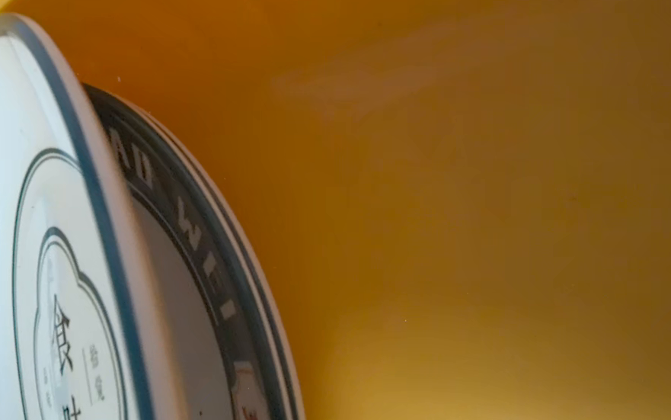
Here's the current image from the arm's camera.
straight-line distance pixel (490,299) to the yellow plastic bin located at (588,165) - 1.2 inches
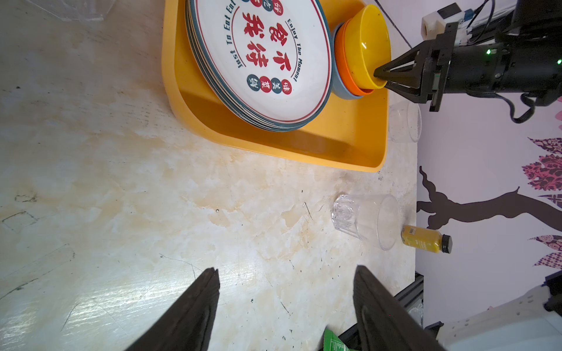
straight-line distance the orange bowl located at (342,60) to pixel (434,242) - 19.4 inches
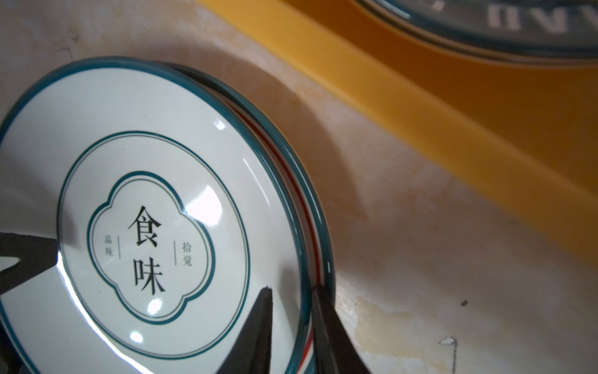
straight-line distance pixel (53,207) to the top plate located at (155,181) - 3.0 inches
